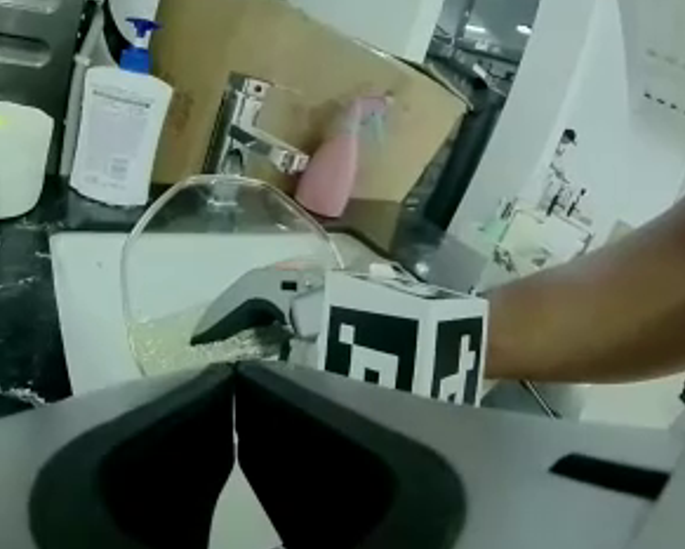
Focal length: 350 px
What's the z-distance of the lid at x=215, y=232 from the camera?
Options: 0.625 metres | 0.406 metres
0.406 metres
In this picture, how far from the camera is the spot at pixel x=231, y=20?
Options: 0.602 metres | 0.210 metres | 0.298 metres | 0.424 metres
0.424 metres
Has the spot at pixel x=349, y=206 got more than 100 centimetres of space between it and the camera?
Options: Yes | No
No
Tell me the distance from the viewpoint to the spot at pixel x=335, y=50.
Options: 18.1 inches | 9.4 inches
18.1 inches
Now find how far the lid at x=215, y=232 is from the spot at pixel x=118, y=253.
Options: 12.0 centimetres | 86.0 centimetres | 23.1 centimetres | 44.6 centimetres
12.0 centimetres
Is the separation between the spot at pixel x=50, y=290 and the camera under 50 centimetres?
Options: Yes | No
Yes
